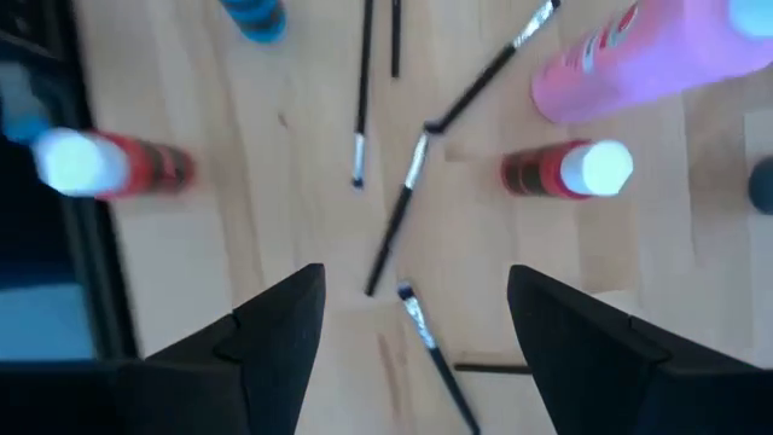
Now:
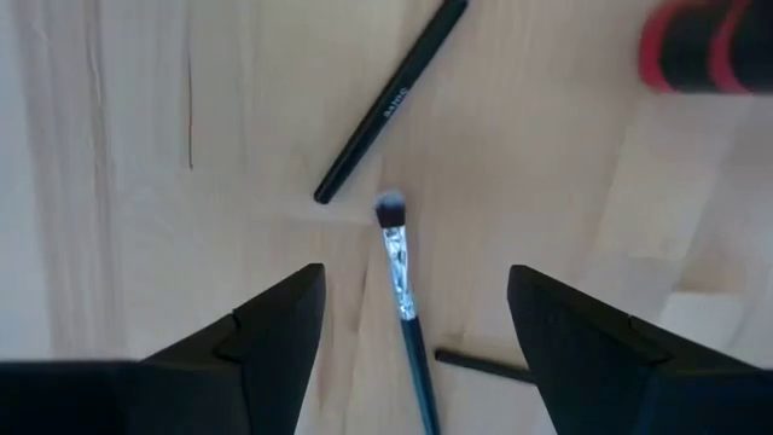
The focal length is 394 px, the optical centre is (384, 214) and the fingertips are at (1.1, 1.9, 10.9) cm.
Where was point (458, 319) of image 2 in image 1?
[463, 342]
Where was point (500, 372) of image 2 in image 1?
[500, 370]
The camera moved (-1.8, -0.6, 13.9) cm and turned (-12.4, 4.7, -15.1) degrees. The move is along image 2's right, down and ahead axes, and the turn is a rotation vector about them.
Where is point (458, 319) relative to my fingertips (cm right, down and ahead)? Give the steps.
Same point in image 1: (463, 342)
Lens distortion: small
Corrected for the turn = (463, 342) rotated by (12.4, -4.7, 15.1) degrees = (404, 264)
Disparity in y = 264 − 319 = -55 px
Pixels from centre = 264 − 214 = 50 px
Depth = (focal length × move down − pixels from centre × move ahead) ÷ disparity = (394 × (-0.6) − 50 × 13.9) ÷ (-55) = (-236.4 − 695) ÷ (-55) = -931.4 ÷ (-55) = 16.9 cm
Right of the camera = (x − centre x) × depth ÷ focal length = (458 − 384) × 16.9 ÷ 394 = 3.2 cm
Down from the camera = (y − centre y) × depth ÷ focal length = (319 − 214) × 16.9 ÷ 394 = 4.5 cm
Offset = (right, down, depth) − fingertips = (3.2, 4.5, 16.9) − (1.1, 1.9, 10.9) = (2.1, 2.6, 6.0) cm
Would the fingertips close on that exact spot? no
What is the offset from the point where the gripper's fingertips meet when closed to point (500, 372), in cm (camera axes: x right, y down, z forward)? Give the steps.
Same point in image 1: (500, 370)
Lens distortion: small
Corrected for the turn = (500, 370) rotated by (12.4, -4.7, 15.1) degrees = (430, 295)
Disparity in y = 295 − 372 = -77 px
Pixels from centre = 295 − 214 = 81 px
Depth = (focal length × move down − pixels from centre × move ahead) ÷ disparity = (394 × (-0.6) − 81 × 13.9) ÷ (-77) = (-236.4 − 1125.9) ÷ (-77) = -1362.3 ÷ (-77) = 17.7 cm
Right of the camera = (x − centre x) × depth ÷ focal length = (500 − 384) × 17.7 ÷ 394 = 5.2 cm
Down from the camera = (y − centre y) × depth ÷ focal length = (372 − 214) × 17.7 ÷ 394 = 7.1 cm
Offset = (right, down, depth) − fingertips = (5.2, 7.1, 17.7) − (1.1, 1.9, 10.9) = (4.1, 5.2, 6.8) cm
Would the fingertips close on that exact spot? no
